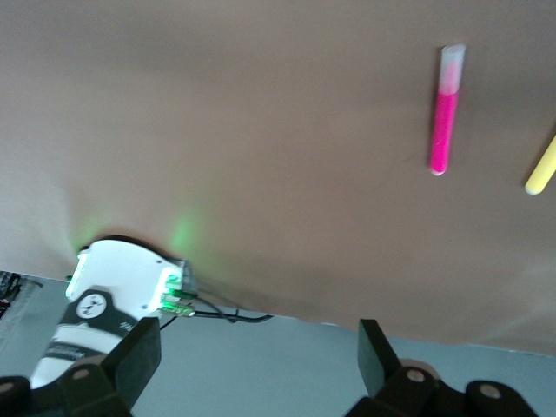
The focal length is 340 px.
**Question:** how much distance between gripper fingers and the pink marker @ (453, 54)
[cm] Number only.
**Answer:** 25.0

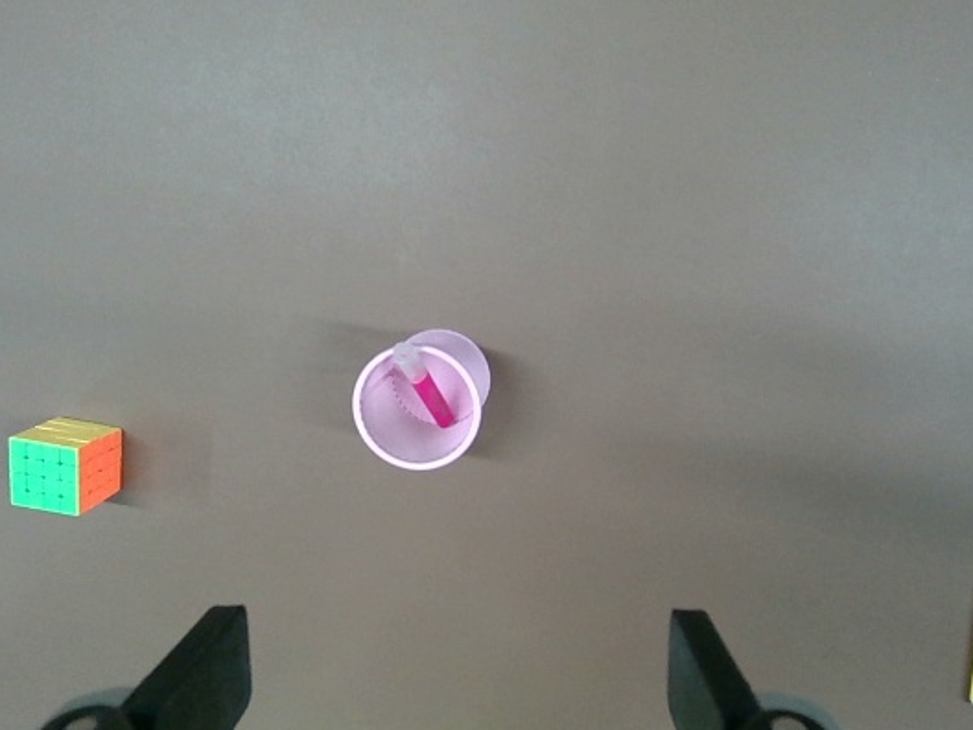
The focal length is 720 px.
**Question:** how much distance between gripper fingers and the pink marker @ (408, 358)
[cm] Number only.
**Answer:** 32.1

